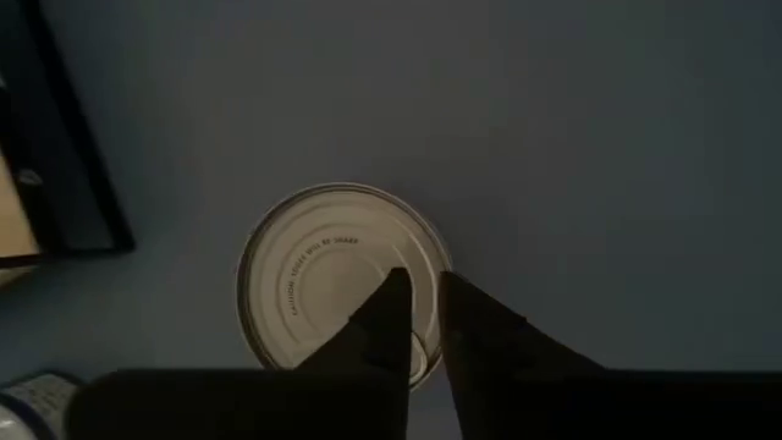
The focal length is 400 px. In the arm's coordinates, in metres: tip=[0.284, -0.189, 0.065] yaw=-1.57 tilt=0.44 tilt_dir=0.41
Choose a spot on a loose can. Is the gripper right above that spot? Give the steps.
Loose can: pixel (342, 275)
Spot straight below the gripper: (444, 275)
Gap right in the image ~ -0.036 m
Gap up in the image ~ 0.002 m
Image right, in the arm's axes = (cos(yaw), sin(yaw)) = (cos(-1.57), sin(-1.57)) = (0.001, -1.000)
Image up, in the arm's axes = (-sin(yaw), cos(yaw)) = (1.000, 0.001)
Move = gap right * image right + gap up * image up = -0.036 * (0.001, -1.000) + 0.002 * (1.000, 0.001) = (0.002, 0.036) m
Goal = tip + move = (0.284, -0.189) + (0.002, 0.036) = (0.286, -0.153) m
Distance to move = sqrt(0.002**2 + 0.036**2) = 0.036 m
Lined up (within 0.02 m)? 0.036 >= 0.02, so no
